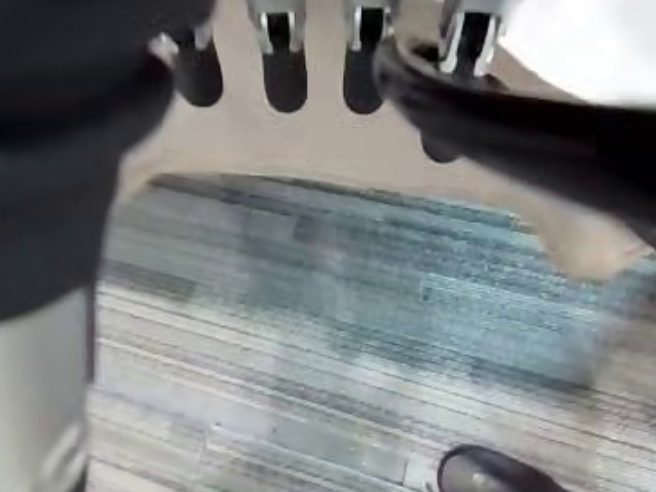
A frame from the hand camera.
Q1. Okay, the surface at x=299, y=4 versus the surface at x=626, y=297: which one's closer to the camera?
A1. the surface at x=299, y=4

Q2. Work out how far the surface at x=284, y=451 is from the camera's viewpoint.
A2. 549 millimetres

Q3. Between the surface at x=65, y=315 and the surface at x=286, y=82, how much farther out is the latter?
A3. 94 millimetres

Q4. What's the length of the vector from the surface at x=299, y=4 to the surface at x=65, y=315?
A4. 98 millimetres

Q5. Camera-to-surface at x=581, y=181 range?
A5. 65 millimetres

Q6. What depth does the camera see the surface at x=56, y=369 at?
A6. 68 millimetres

Q7. How far is it from the surface at x=581, y=181 over to the surface at x=286, y=82?
A7. 111 millimetres

